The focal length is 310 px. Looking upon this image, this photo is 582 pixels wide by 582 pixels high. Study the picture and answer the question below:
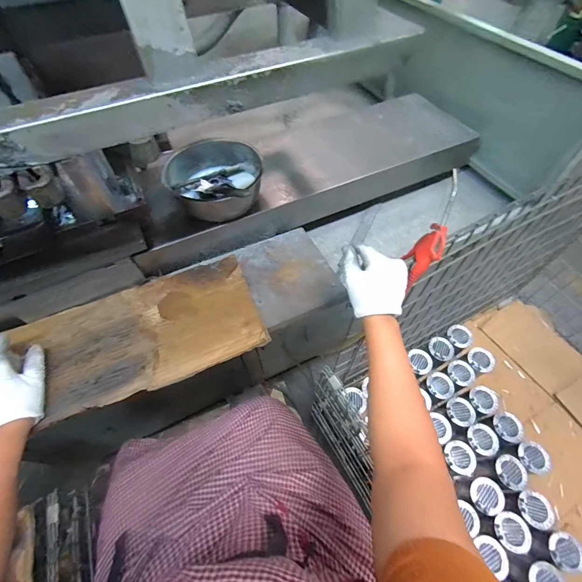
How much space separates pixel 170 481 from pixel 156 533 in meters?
0.078

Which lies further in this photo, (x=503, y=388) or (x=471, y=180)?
(x=503, y=388)

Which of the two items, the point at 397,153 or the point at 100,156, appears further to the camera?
the point at 397,153

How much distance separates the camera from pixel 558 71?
59.0cm

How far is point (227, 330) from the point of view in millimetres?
533

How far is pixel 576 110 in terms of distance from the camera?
0.590 metres

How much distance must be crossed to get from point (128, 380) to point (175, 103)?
0.402 metres

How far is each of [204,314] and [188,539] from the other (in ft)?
1.108

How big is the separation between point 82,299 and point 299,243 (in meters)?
0.432

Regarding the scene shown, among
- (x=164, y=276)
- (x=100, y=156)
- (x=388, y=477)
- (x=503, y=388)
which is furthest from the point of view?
(x=503, y=388)

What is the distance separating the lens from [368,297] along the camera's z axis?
1.513 ft

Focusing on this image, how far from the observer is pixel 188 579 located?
0.856ft

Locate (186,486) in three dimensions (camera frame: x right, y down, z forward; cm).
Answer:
(-17.5, 32.6, 51.7)

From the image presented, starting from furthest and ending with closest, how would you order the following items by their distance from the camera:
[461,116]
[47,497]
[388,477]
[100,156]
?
[461,116]
[47,497]
[100,156]
[388,477]

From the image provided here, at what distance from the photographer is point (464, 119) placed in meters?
0.779

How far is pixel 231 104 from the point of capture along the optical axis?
0.371 meters

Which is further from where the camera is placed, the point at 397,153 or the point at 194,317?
the point at 397,153

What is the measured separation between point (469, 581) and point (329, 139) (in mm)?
816

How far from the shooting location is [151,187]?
646 mm

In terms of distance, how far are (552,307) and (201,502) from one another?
4.794ft

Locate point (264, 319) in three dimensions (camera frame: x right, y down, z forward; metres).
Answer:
(-0.047, 0.050, 0.549)

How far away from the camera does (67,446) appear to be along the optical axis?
792 millimetres

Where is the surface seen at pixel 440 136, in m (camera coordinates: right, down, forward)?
(0.366, -0.378, 0.757)
